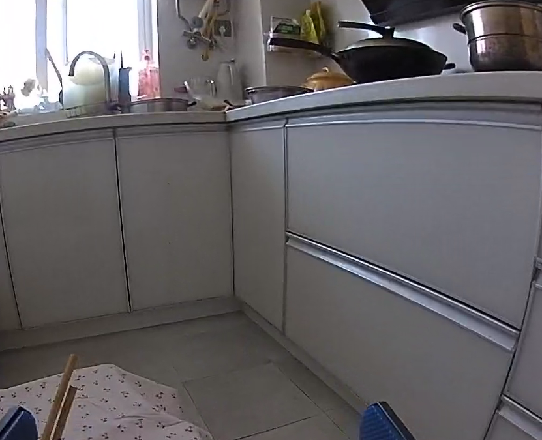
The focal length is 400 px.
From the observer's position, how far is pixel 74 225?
47.35 inches

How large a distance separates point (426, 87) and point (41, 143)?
1.091 m

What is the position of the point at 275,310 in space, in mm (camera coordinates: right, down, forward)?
(16, 280, 1235)

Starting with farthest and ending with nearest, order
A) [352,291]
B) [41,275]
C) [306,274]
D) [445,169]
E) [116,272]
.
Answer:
[116,272] → [41,275] → [306,274] → [352,291] → [445,169]

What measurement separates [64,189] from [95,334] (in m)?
0.531

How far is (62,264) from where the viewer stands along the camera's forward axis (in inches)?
47.27

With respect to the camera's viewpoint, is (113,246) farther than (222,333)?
No

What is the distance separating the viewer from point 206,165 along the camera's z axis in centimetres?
139.4

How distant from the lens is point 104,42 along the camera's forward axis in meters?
1.734

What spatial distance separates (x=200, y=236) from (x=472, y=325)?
1.023 m

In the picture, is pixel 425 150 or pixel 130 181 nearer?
pixel 425 150

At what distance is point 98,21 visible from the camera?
5.609 ft

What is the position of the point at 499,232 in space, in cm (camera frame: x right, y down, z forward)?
(35.2, 0.2, 54.7)

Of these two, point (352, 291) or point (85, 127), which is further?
point (85, 127)

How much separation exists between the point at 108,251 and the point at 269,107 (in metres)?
0.704

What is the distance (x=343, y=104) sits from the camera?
2.731 ft

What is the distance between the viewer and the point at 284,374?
113.0 cm

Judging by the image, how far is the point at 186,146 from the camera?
1.348 meters

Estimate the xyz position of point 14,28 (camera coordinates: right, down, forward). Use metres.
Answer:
(-1.177, -1.027, 1.530)

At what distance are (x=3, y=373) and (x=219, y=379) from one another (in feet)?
2.324

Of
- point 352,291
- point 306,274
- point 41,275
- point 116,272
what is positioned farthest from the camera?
point 116,272

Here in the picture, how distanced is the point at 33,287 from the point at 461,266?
1.240m

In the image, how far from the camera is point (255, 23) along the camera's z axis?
1.695 metres
